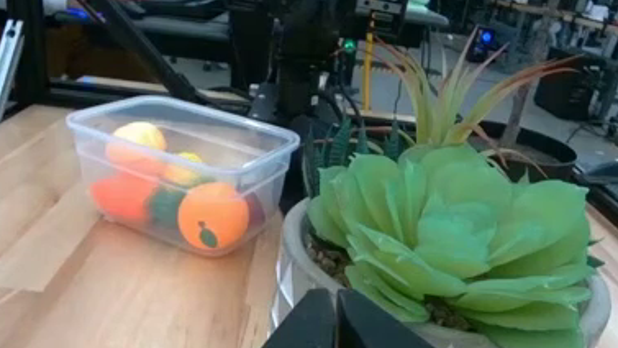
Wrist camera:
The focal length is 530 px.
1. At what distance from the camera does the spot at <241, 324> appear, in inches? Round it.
It's roughly 14 inches from the lens.
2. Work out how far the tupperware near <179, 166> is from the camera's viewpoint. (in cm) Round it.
40 centimetres.
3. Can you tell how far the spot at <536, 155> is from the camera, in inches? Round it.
Somewhere near 20 inches.
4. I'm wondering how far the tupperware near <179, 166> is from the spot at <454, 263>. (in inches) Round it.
About 11 inches, straight-line.
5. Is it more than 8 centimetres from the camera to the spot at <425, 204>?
yep
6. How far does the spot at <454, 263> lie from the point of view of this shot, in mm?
It's 168 millimetres away.
